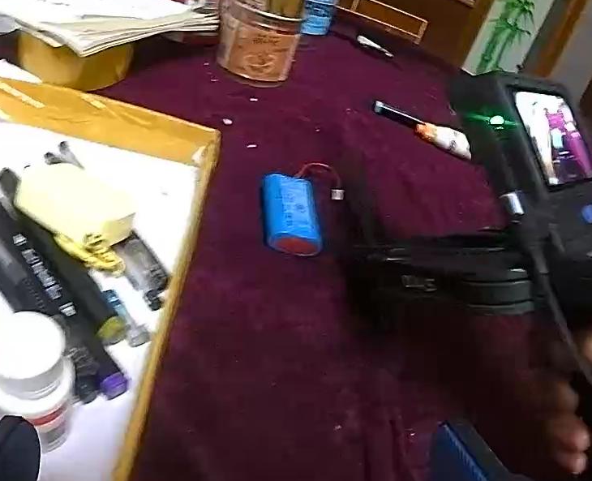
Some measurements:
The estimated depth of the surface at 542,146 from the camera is 0.190 metres.
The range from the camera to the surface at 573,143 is 0.210 metres.
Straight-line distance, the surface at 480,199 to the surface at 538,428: 0.265 metres.
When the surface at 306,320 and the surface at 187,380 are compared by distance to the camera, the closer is the surface at 187,380.
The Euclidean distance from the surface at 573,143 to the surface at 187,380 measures 0.223 metres.
